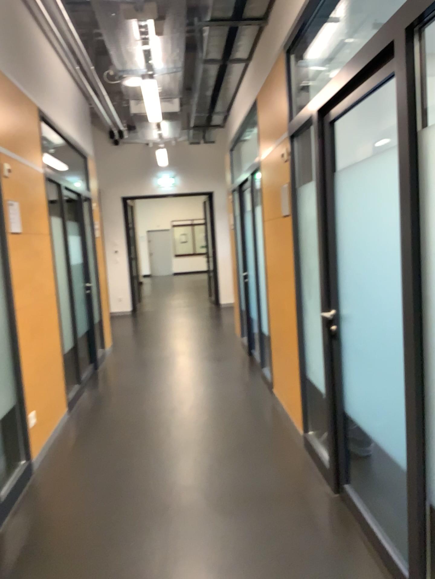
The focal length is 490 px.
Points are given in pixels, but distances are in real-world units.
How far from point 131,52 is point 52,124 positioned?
103 centimetres

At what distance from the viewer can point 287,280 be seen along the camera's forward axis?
335 cm

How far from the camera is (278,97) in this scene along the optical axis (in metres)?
3.62

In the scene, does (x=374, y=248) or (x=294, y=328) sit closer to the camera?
(x=374, y=248)

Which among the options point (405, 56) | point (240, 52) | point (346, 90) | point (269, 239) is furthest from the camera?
point (240, 52)

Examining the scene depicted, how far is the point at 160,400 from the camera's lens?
14.4 feet

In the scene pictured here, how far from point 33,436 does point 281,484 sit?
1.69 meters

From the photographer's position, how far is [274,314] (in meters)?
3.55

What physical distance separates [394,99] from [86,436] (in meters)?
3.15

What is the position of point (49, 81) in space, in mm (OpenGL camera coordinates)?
(-1512, 1854, -4367)

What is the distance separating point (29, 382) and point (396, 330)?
97.1 inches

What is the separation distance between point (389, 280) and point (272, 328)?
185cm

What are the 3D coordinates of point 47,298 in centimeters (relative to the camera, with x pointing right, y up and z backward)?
(-135, -9, -385)

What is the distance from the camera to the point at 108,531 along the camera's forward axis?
2463 millimetres

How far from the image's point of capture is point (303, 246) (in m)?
3.03

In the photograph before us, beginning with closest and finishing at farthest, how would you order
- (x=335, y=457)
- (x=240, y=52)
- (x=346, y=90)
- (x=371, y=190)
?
1. (x=371, y=190)
2. (x=346, y=90)
3. (x=335, y=457)
4. (x=240, y=52)

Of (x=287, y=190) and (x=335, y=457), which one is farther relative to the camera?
(x=287, y=190)

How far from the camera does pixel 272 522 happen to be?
244 cm

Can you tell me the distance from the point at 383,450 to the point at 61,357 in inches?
118

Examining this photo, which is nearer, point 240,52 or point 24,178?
point 24,178

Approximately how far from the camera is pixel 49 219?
4.15 m

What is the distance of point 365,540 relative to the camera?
2.26m

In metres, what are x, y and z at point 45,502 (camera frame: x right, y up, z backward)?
(-1.00, -1.24, -2.81)
